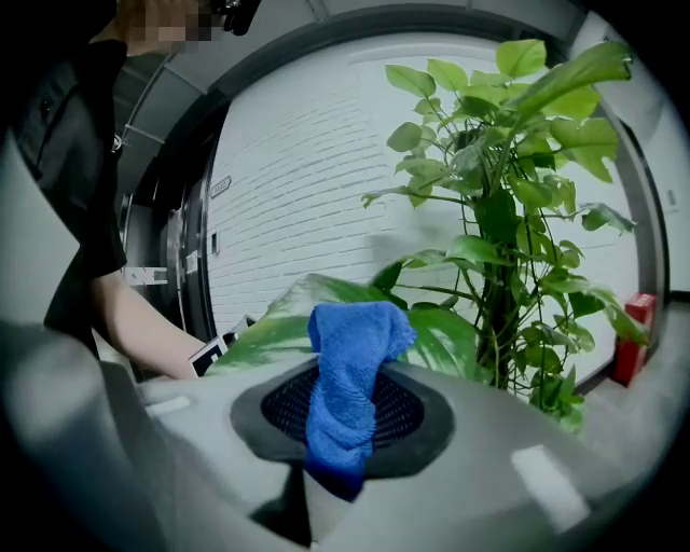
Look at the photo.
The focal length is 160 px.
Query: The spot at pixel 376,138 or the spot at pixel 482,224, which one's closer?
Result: The spot at pixel 482,224.
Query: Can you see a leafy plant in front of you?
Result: Yes, there is a tall leafy plant in view.
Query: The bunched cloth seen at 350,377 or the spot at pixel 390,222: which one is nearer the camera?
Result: The bunched cloth seen at 350,377.
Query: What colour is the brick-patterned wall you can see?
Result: The brick-patterned wall is white.
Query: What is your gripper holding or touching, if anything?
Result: You asked about my gripper, and it is holding a blue cloth.
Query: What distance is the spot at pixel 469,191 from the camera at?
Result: Approximately 17.3 cm.
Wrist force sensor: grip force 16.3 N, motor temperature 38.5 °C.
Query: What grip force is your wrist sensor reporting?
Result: My wrist sensor is reporting a grip force of 16.3 N.
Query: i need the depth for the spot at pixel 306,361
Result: Approximately 9.0 cm.
